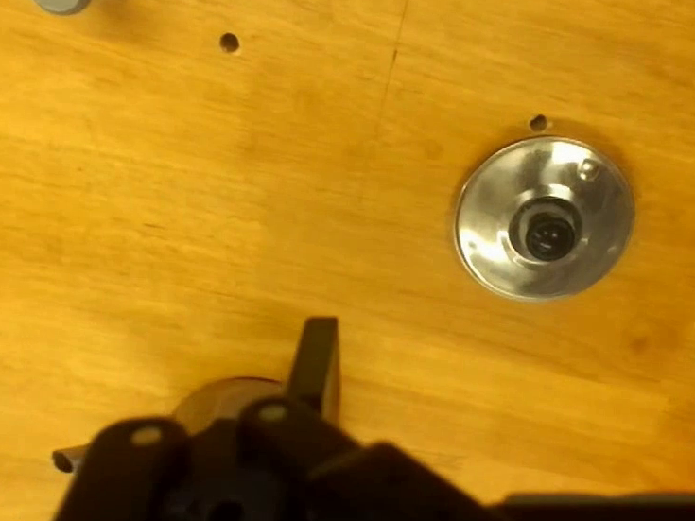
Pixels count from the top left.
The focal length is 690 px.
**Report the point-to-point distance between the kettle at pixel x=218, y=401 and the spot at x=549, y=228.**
Best guess: 8.5in.

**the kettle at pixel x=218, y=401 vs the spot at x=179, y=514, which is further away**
I'd go with the kettle at pixel x=218, y=401.

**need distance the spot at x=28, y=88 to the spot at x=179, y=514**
About 12.7in, straight-line.

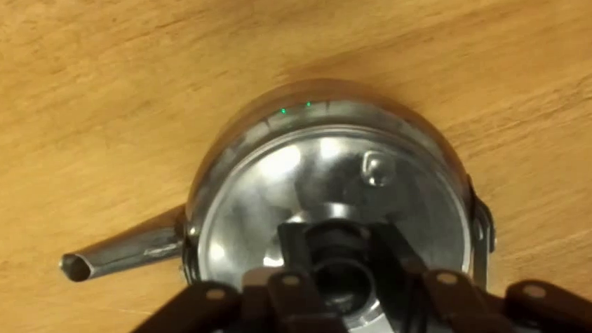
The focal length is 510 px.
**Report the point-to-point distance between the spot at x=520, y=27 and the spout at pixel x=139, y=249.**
Best guess: 7.3in.

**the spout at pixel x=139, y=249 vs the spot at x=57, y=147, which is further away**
I'd go with the spot at x=57, y=147.

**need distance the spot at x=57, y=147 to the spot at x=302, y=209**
About 5.6in, straight-line.

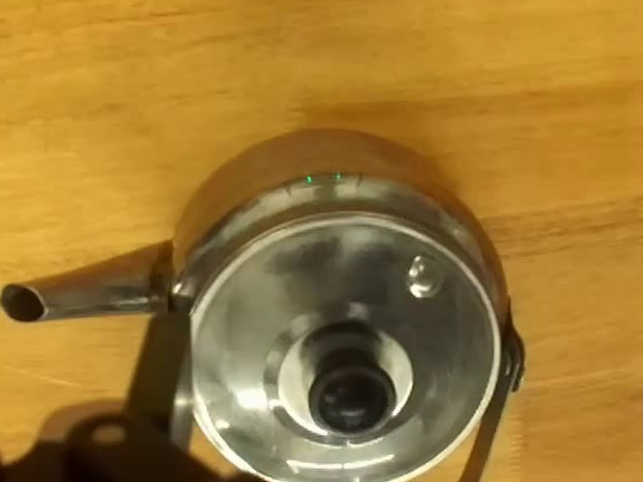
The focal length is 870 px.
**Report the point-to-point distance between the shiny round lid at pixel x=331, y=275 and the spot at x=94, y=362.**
Best guess: 5.7in.

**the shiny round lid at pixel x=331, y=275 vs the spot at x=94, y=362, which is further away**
I'd go with the spot at x=94, y=362.

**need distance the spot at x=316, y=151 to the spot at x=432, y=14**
About 2.7in, straight-line.

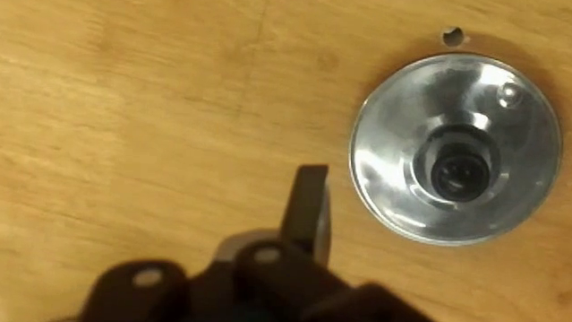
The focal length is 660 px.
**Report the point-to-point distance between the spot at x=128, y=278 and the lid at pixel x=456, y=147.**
Best guess: 7.9in.

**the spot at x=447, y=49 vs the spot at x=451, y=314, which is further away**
I'd go with the spot at x=451, y=314.

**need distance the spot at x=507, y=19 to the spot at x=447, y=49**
About 1.2in, straight-line.

